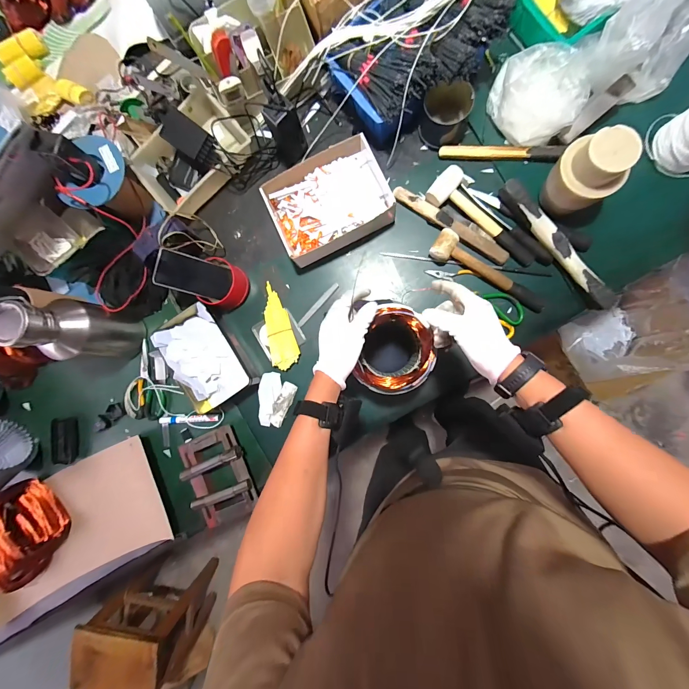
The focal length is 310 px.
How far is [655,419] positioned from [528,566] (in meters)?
1.712

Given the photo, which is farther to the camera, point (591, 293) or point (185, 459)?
point (185, 459)

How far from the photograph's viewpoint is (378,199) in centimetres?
66.3

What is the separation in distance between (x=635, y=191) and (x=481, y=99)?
1.240ft

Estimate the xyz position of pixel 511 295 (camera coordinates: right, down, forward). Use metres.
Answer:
(0.348, -0.102, 0.641)

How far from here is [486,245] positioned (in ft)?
2.151

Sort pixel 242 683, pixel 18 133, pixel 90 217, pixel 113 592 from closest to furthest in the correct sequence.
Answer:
pixel 242 683
pixel 18 133
pixel 90 217
pixel 113 592

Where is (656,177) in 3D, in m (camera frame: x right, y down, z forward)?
(0.647, -0.345, 0.637)

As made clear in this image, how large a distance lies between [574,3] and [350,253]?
2.108 feet

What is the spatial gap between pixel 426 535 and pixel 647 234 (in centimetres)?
77.6

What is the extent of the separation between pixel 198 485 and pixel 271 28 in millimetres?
989

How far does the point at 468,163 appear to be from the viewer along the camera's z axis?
2.235 ft

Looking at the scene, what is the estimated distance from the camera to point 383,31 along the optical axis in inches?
23.85

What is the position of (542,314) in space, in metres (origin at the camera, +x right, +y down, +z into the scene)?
(0.455, -0.069, 0.705)

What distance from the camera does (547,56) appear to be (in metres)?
0.597

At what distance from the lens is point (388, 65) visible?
1.946ft

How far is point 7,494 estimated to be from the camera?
0.736 metres

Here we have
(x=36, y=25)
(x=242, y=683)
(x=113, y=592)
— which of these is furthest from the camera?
(x=113, y=592)

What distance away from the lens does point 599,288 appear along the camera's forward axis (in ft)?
2.019

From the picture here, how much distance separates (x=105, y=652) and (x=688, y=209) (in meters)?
2.176

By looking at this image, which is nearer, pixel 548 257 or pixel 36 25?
pixel 548 257

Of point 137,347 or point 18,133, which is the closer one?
point 18,133

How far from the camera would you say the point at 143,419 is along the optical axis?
0.737 metres
